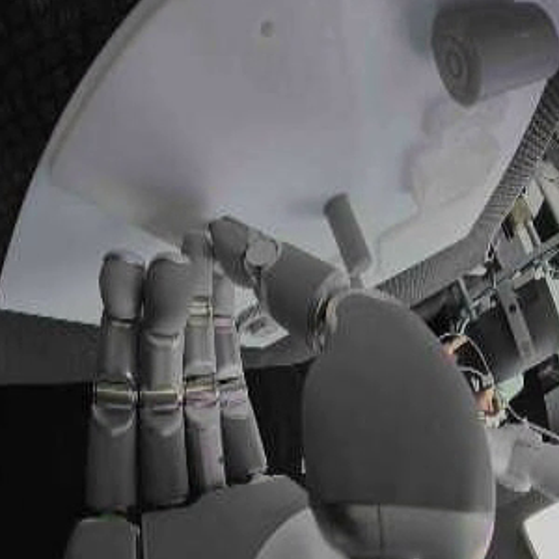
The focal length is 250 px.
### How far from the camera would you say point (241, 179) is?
Looks like 11.8 centimeters.

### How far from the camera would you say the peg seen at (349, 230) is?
Looks like 13.9 centimeters.

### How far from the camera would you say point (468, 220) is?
Looks like 28.6 centimeters.

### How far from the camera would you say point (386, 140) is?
Looks like 13.7 centimeters.

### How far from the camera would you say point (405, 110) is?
Looks like 12.1 centimeters.

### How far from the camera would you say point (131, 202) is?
Looks like 9.8 centimeters.

